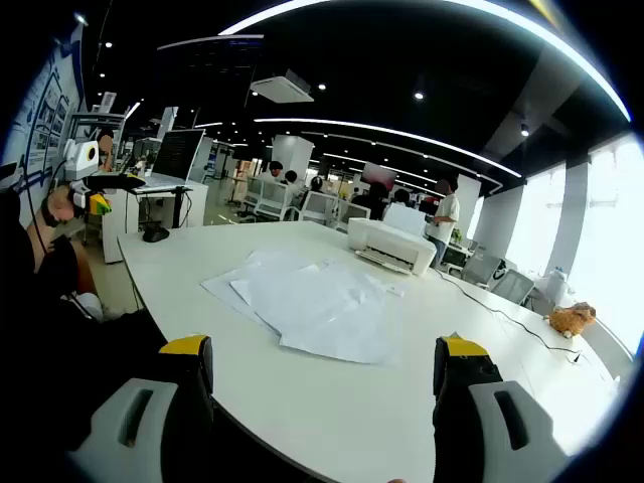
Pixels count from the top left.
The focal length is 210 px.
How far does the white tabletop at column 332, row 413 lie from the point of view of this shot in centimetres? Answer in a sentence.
Its depth is about 20.4 centimetres.
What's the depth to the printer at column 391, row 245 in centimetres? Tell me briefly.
92.6 centimetres, roughly.
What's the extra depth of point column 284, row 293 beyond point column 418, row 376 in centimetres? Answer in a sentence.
Point column 284, row 293 is farther by 17.7 centimetres.
